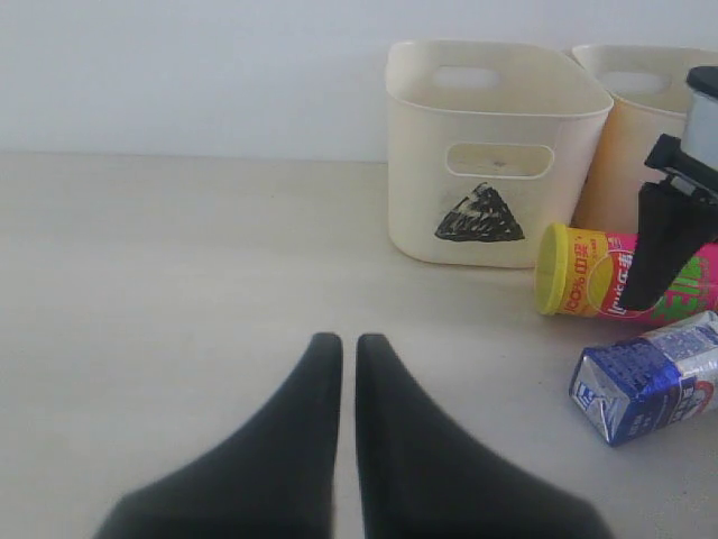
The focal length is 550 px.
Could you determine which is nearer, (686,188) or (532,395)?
(686,188)

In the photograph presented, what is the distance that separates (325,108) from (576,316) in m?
0.37

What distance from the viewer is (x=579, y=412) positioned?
0.36m

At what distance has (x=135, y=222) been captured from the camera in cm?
54.7

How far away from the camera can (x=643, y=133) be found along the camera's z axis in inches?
17.15

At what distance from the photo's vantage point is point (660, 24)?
23.88 inches

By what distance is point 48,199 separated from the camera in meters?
0.59

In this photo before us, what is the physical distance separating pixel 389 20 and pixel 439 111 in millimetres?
249

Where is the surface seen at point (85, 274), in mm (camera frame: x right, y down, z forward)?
(-230, 26, 472)

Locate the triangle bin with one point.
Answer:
(482, 146)

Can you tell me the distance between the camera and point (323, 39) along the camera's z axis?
614 millimetres

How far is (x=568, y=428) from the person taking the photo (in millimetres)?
346

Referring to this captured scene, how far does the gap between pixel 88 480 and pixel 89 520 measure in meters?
0.03

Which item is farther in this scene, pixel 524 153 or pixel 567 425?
pixel 524 153

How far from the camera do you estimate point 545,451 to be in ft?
1.09

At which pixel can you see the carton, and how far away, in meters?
[651,376], 0.312 meters

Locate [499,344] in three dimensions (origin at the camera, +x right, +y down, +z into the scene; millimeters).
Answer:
(106, 74, 409)

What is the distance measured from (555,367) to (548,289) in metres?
0.06
